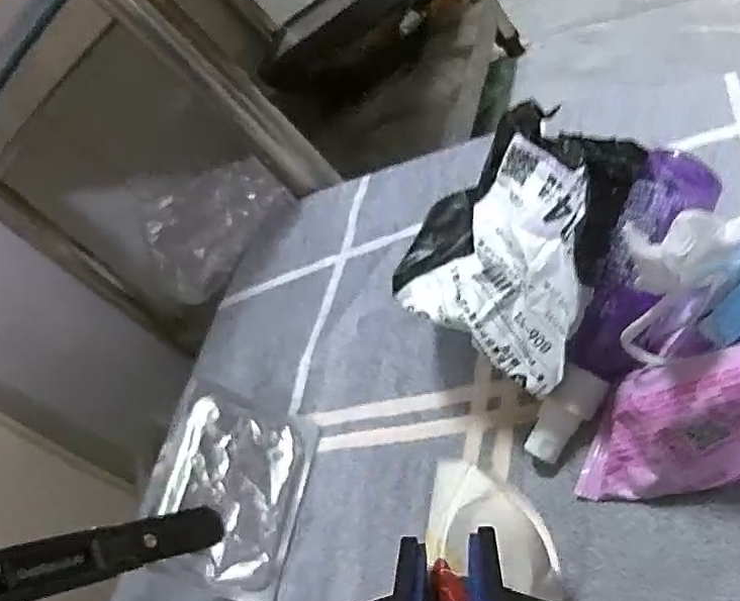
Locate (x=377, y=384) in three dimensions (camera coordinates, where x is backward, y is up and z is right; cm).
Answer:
(-30.7, -4.1, 0.4)

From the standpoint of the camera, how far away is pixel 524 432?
9.41 inches

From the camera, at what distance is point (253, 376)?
37.9 centimetres

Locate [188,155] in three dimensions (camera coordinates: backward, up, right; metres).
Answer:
(-0.817, 0.204, -0.250)

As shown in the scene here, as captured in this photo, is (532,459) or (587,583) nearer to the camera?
(587,583)

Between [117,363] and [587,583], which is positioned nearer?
[587,583]

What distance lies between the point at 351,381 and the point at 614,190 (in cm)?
17.4

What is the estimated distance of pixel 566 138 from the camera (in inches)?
8.47

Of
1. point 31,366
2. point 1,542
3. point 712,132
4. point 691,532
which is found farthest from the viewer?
point 31,366

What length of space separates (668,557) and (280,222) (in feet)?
1.228

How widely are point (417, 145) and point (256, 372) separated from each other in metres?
0.383

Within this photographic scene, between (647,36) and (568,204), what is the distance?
718 millimetres

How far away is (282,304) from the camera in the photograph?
406 mm

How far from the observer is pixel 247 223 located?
76.6cm

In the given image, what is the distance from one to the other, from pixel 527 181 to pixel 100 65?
28.41 inches

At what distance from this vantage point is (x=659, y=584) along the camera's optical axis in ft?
0.551

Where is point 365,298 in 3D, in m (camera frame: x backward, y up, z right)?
(-0.353, 0.001, -0.003)

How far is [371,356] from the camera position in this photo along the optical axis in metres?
0.323

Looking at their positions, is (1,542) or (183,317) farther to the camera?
(183,317)

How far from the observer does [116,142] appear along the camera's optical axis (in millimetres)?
745

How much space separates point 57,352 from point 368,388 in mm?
496

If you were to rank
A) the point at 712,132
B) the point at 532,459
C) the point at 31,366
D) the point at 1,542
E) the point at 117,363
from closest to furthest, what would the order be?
the point at 532,459
the point at 712,132
the point at 1,542
the point at 31,366
the point at 117,363

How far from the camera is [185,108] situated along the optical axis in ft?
2.742
